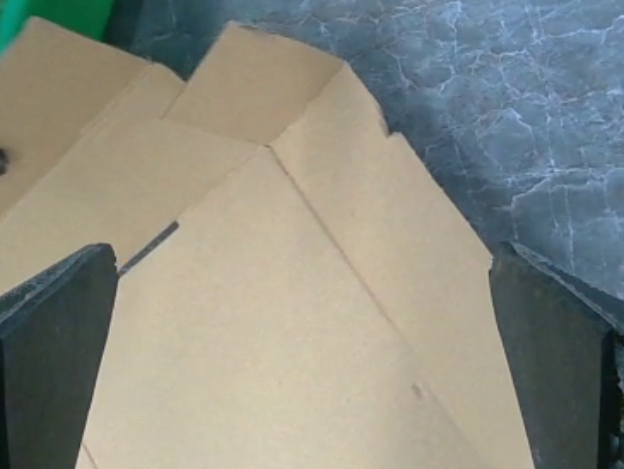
the paper box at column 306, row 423 camera distance (cm): 30.7
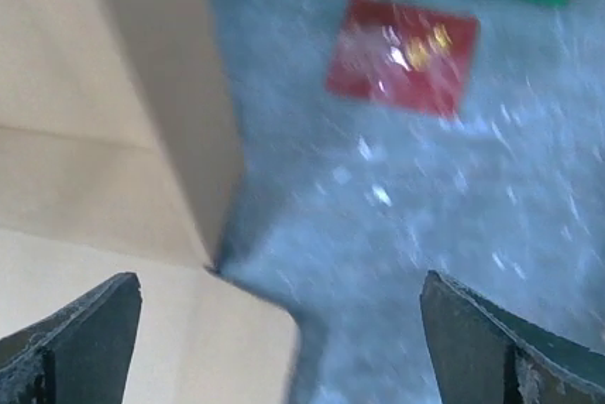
the paper box at column 40, row 146 camera distance (cm): 31.9
